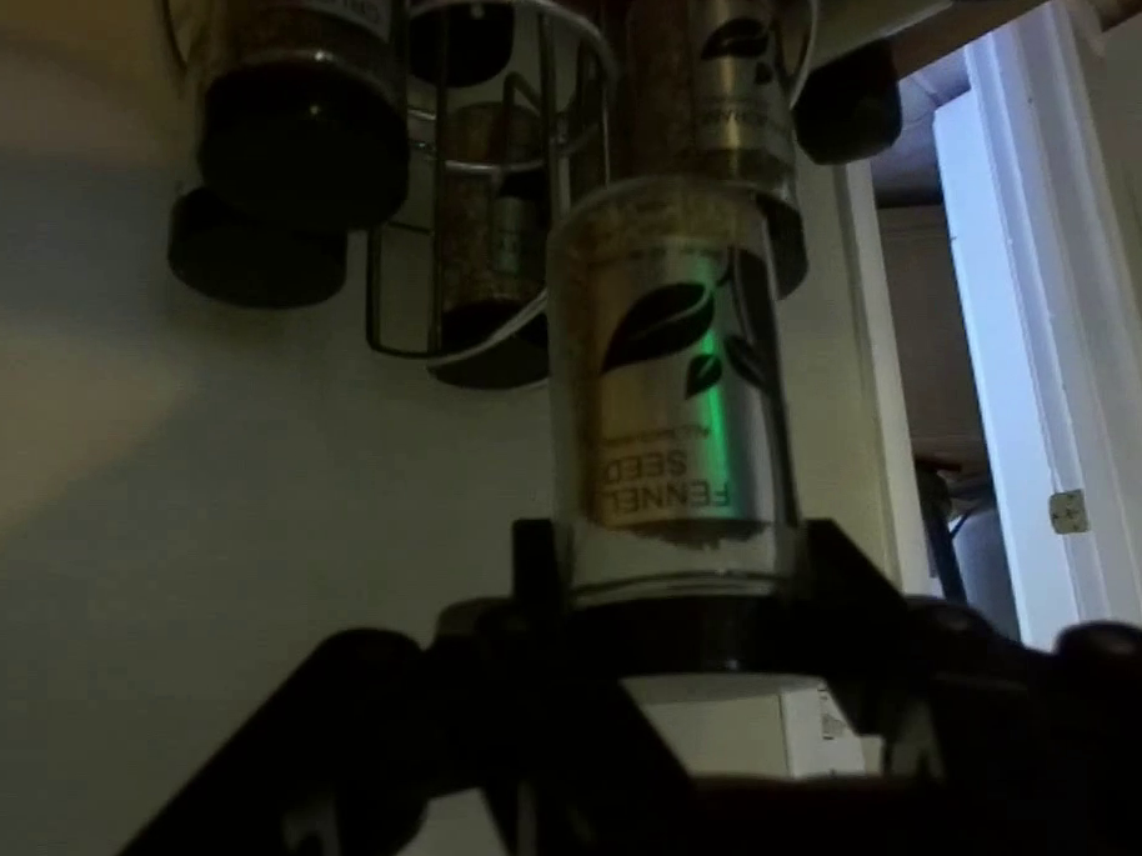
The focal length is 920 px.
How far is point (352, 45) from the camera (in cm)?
18.6
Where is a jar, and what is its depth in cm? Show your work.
Location: (299, 73)
Opposite edges: (200, 116), (405, 116)
Size in pixels = 405 - 200 = 205 px
Actual size ~ 4.1 cm
Distance = focal length * actual size / size in pixels = 920 * 4.1 / 205 = 18.4 cm
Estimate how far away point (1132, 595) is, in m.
1.107
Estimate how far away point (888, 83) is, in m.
0.465
